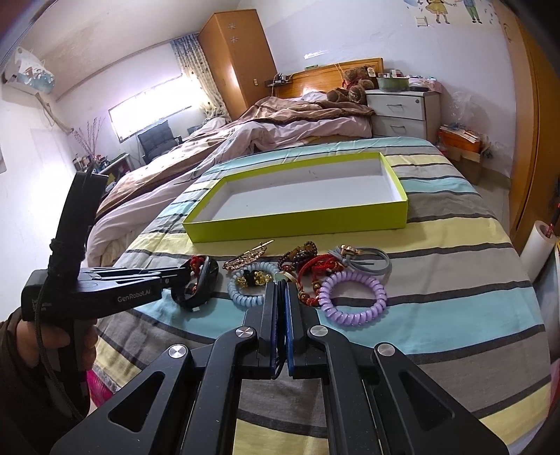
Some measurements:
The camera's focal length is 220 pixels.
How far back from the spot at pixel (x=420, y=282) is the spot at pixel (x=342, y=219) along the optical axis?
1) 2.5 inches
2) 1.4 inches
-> 1
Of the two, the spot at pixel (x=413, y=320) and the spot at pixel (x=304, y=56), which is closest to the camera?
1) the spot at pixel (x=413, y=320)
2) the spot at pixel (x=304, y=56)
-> 1
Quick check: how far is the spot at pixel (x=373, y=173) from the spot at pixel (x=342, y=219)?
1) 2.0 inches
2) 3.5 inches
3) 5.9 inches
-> 3
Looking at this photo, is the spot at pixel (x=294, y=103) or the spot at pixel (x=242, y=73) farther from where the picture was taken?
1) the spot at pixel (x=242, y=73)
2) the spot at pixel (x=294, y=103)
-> 1
